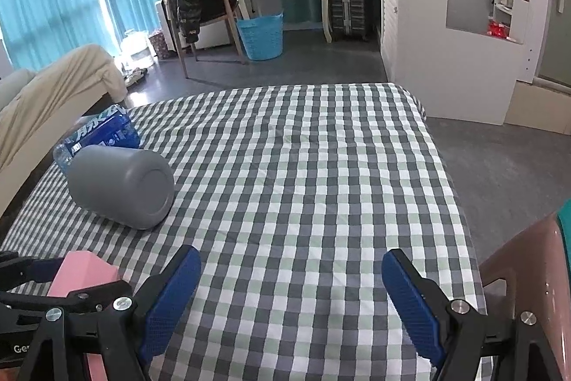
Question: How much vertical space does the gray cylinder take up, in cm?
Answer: 6.8 cm

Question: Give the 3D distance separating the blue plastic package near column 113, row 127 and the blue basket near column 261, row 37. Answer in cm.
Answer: 175.4 cm

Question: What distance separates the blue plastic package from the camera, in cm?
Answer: 26.8 cm

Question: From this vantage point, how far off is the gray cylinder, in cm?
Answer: 18.6 cm

